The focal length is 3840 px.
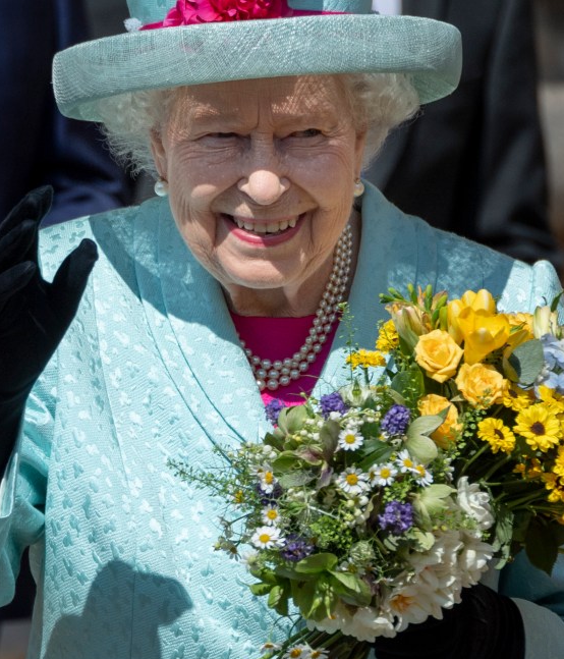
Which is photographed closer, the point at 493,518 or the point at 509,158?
the point at 493,518

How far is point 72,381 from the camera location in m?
5.06

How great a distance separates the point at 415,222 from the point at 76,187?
5.91ft

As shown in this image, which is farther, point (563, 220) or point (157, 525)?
point (563, 220)

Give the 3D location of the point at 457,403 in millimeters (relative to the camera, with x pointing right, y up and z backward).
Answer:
(206, -87, -4501)

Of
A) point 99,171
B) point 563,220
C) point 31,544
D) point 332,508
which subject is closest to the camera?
point 332,508

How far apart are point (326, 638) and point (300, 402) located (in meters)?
0.66

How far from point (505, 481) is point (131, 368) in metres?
0.75

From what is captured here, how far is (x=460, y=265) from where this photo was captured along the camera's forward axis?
17.5 ft

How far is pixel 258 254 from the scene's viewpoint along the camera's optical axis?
491 centimetres

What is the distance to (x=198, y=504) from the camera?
16.2 ft

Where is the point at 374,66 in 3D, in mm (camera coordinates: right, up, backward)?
(115, 329, -4806)

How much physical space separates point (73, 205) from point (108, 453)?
2.17 meters

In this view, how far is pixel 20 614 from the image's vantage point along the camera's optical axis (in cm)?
698

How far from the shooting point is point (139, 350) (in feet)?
16.8

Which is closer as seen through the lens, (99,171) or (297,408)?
(297,408)

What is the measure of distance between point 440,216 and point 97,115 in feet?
8.70

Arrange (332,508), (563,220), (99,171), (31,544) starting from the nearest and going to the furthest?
(332,508) → (31,544) → (99,171) → (563,220)

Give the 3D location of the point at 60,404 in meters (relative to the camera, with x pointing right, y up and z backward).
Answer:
(-0.29, -0.10, -5.02)

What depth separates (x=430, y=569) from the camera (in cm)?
436

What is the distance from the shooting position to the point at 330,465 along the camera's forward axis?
436 centimetres

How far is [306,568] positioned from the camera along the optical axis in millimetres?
4277

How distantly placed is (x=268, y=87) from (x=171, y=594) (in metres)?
0.65
